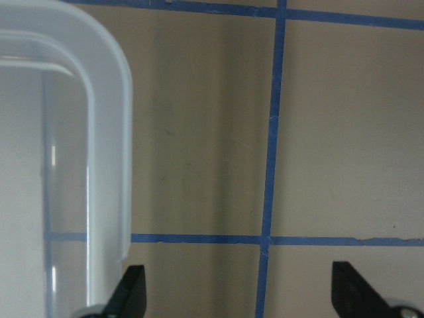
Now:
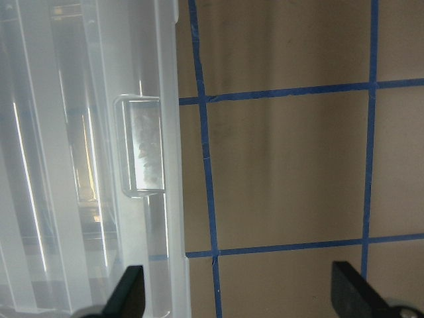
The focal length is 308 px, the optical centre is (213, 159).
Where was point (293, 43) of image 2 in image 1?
[167, 181]
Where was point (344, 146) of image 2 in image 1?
[226, 308]
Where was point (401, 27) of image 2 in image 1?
[303, 176]
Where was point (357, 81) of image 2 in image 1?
[246, 234]
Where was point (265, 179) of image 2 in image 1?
out of view
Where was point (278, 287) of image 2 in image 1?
out of view
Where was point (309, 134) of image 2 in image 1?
[182, 291]
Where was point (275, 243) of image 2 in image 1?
out of view
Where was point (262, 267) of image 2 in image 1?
out of view
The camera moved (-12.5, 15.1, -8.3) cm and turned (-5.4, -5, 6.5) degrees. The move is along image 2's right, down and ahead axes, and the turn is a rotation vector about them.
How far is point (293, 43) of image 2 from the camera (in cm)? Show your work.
Same point in image 1: (167, 181)
Lens distortion: small
With the camera's turn undone = (167, 181) rotated by (5.4, 5, -6.5) degrees = (195, 155)
Parallax in y = 155 - 43 = 112 px
Pixels from centre = 155 - 159 = -4 px
Depth = (focal length · move down - pixels from centre · move ahead) / parallax = (308 · 15.1 - (-4) · (-8.3)) / 112 = (4650.8 - 33.2) / 112 = 4617.6 / 112 = 41.2 cm
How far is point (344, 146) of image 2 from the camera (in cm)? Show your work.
Same point in image 1: (226, 308)
Lens distortion: small
With the camera's turn undone = (226, 308) rotated by (5.4, 5, -6.5) degrees = (267, 271)
Parallax in y = 271 - 146 = 125 px
Pixels from centre = 271 - 159 = 112 px
Depth = (focal length · move down - pixels from centre · move ahead) / parallax = (308 · 15.1 - 112 · (-8.3)) / 125 = (4650.8 - (-929.6)) / 125 = 5580.4 / 125 = 44.6 cm
